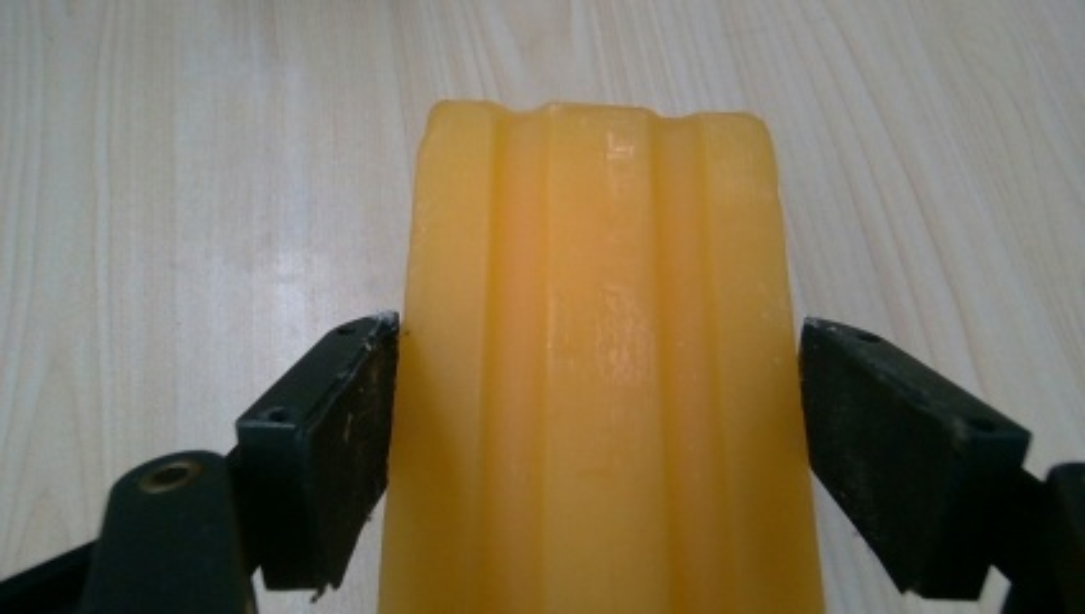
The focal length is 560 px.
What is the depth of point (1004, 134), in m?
0.214
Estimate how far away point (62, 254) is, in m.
0.188
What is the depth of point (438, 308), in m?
0.104
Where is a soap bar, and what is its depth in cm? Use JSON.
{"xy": [600, 474], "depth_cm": 9.0}
